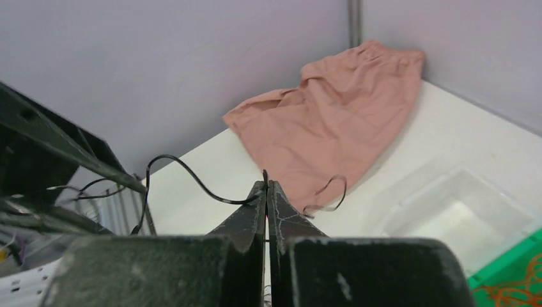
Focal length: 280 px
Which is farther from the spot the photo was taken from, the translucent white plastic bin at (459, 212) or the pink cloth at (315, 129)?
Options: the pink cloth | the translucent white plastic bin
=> the pink cloth
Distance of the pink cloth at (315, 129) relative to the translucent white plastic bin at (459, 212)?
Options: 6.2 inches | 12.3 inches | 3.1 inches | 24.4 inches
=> 12.3 inches
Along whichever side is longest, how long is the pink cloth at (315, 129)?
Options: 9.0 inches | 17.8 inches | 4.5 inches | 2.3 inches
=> 17.8 inches
